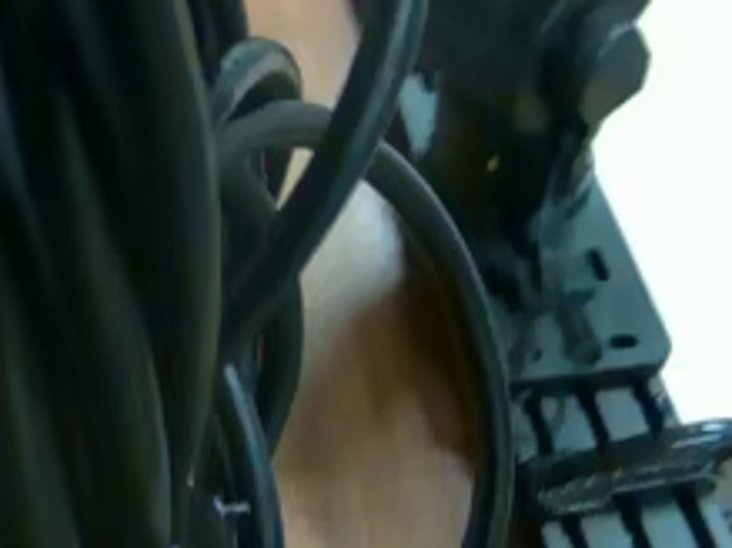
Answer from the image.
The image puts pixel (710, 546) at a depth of 40.5 centimetres.
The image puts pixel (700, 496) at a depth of 41.4 centimetres.
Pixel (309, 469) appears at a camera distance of 43.5 centimetres.
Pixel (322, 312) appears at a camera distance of 47.7 centimetres.
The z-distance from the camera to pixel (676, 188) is 160.8 centimetres.
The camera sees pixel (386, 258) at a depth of 49.4 centimetres.
